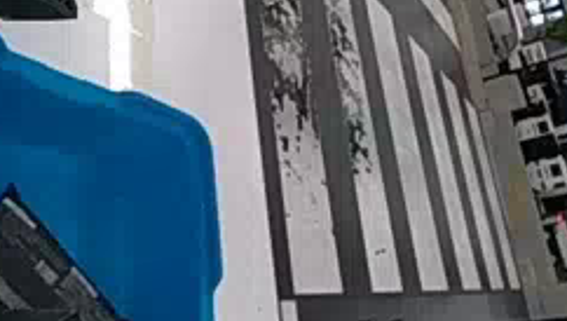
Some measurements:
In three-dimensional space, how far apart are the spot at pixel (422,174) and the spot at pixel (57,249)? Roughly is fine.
3.7 m
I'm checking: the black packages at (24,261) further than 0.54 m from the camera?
No
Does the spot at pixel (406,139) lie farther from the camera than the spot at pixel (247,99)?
Yes
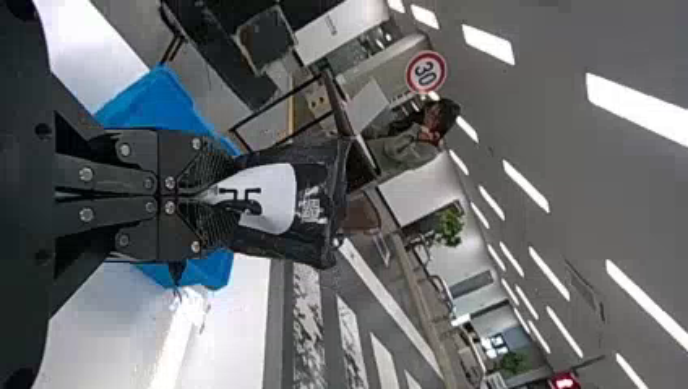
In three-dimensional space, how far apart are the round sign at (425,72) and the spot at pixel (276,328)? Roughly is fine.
2.8 m
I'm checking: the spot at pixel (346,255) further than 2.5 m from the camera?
Yes
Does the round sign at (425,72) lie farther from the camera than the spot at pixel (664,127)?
Yes
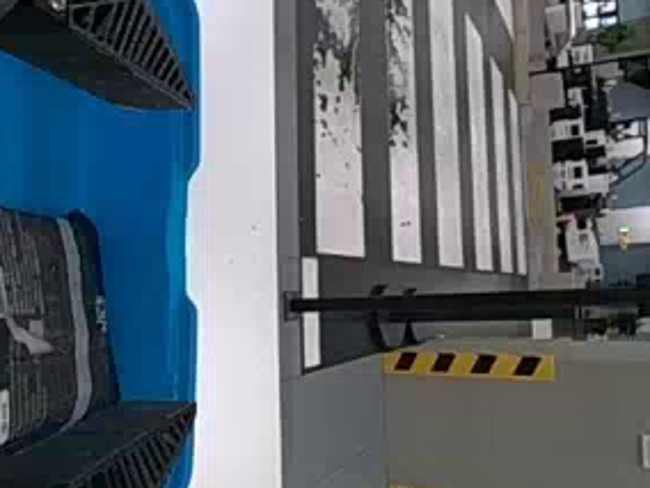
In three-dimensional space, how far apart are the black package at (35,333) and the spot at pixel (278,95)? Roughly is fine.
1.7 m
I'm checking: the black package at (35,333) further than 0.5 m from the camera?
No
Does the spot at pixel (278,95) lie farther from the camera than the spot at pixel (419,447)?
No
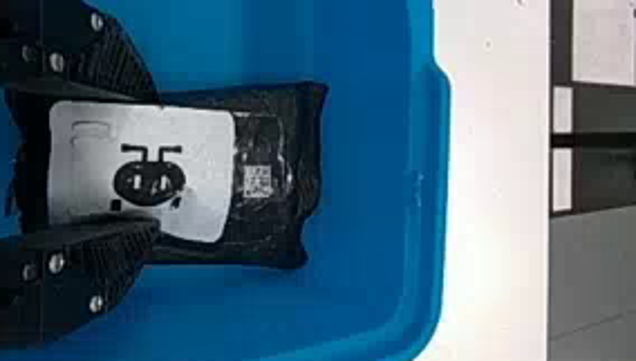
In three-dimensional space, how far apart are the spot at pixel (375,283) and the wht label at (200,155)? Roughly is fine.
0.1 m
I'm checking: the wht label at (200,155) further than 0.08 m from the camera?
Yes
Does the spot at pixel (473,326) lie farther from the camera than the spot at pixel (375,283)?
Yes
